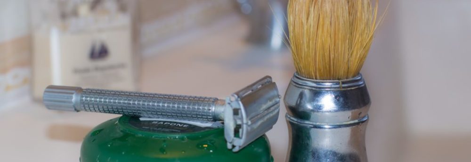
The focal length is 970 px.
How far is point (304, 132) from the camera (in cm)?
45.5
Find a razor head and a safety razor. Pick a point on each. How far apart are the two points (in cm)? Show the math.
Razor head: at (250, 113), depth ≈ 42.4 cm
Safety razor: at (229, 110), depth ≈ 42.6 cm
Gap across the image ≈ 0.9 cm
Depth gap = 42.6 - 42.4 = 0.2 cm
Straight-line distance = √(gap across the image² + depth gap²) = √(0.9² + 0.2²) = 0.9 cm
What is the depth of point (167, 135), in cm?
44.3
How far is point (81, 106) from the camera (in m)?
0.464
